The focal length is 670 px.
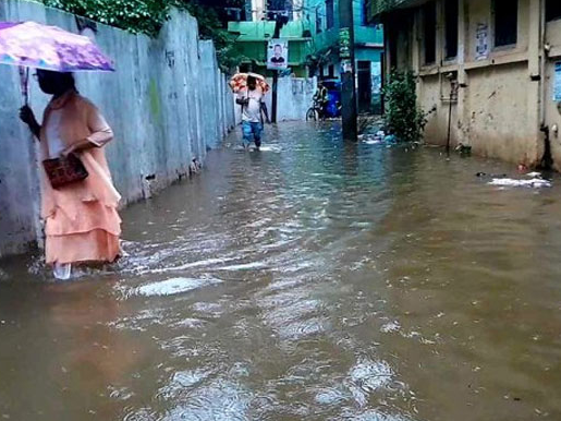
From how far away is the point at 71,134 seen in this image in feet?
15.3

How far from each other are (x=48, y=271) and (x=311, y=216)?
9.68 feet

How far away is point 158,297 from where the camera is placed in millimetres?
4379

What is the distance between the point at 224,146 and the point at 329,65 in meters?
19.6

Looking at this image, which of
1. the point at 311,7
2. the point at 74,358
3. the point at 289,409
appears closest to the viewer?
the point at 289,409

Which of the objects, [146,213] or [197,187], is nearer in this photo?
[146,213]

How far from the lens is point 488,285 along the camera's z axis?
14.2 ft

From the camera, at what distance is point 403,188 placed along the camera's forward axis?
8738mm

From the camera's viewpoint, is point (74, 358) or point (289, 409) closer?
point (289, 409)

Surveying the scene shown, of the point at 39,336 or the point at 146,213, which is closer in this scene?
the point at 39,336

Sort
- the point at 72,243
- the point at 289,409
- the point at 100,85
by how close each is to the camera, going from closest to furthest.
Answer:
the point at 289,409
the point at 72,243
the point at 100,85

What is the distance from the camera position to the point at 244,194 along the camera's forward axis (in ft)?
28.8

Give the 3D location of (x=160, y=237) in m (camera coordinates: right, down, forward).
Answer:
(-1.09, 0.24, 6.19)

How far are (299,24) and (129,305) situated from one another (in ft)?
120

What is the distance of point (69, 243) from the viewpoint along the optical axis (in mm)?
4763

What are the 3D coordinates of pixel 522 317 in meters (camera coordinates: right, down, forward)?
(1.35, 0.60, 3.70)

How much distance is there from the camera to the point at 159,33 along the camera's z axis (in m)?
9.12

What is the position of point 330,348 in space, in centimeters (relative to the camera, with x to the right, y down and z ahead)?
(26, 70, 343)

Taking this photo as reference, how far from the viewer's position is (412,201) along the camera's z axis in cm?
769

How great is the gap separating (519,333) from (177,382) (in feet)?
5.82

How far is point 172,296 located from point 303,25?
118ft

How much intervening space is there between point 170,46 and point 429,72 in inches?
293

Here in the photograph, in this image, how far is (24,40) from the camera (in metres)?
3.99
